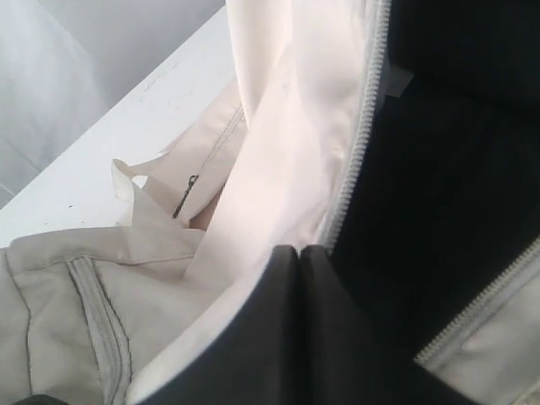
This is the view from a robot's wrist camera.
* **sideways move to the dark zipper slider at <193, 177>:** left by 8 centimeters
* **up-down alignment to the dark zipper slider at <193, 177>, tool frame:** down by 8 centimeters
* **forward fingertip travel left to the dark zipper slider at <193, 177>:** 26 centimeters
